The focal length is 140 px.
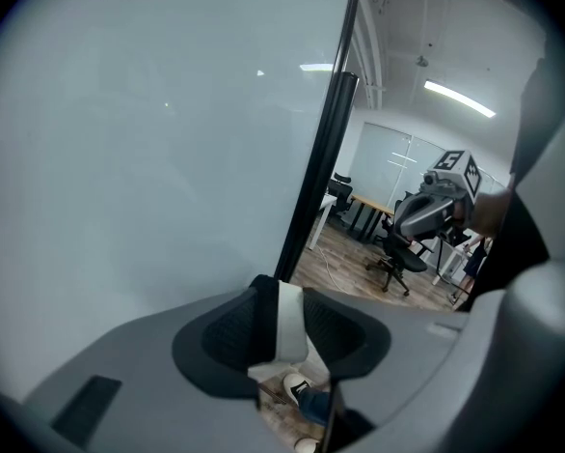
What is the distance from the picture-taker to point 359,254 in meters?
2.222

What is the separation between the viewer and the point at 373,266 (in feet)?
6.272

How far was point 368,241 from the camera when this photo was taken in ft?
9.000

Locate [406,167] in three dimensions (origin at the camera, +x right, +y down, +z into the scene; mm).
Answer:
(2676, -1217, 2458)

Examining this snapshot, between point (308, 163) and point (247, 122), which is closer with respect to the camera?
point (247, 122)

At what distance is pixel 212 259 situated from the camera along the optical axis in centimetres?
7.7

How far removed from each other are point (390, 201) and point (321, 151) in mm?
3605

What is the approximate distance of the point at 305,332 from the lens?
0.314ft

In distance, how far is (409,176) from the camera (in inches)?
97.34

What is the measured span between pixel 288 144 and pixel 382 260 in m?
2.513

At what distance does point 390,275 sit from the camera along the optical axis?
1.655 metres

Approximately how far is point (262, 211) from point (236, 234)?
0.025 metres

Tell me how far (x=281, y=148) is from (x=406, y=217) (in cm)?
23.9

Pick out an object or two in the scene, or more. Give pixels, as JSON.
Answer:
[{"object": "eraser", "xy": [290, 324]}]

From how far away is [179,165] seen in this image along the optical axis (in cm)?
4.1

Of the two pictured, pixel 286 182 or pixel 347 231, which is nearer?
pixel 286 182

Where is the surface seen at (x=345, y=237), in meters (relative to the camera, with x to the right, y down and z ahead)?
(1.205, 0.210, 2.673)

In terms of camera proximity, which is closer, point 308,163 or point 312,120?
point 312,120
